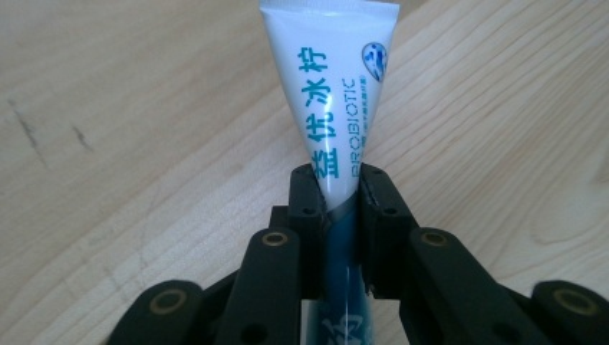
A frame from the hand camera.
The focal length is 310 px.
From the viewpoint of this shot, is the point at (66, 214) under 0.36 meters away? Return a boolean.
True

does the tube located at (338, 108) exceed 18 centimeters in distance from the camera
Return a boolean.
False

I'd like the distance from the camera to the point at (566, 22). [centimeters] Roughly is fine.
16 centimeters

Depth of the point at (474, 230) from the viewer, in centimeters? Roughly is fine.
14 centimeters

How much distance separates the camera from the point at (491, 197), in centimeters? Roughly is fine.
14 centimeters

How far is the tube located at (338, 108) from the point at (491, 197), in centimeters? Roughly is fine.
10 centimeters

